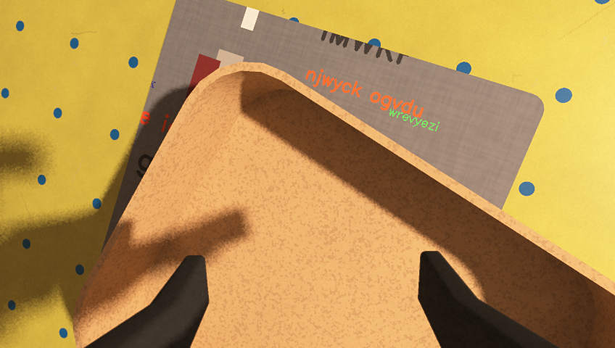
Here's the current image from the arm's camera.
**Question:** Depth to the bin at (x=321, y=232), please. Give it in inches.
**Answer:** About 10.5 in.

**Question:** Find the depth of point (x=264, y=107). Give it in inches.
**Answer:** About 10.8 in.

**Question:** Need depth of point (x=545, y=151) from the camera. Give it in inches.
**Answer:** About 9.2 in.

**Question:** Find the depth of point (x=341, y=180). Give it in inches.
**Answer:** About 10.3 in.

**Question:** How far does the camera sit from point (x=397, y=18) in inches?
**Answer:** About 9.9 in.

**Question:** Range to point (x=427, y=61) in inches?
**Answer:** About 9.8 in.

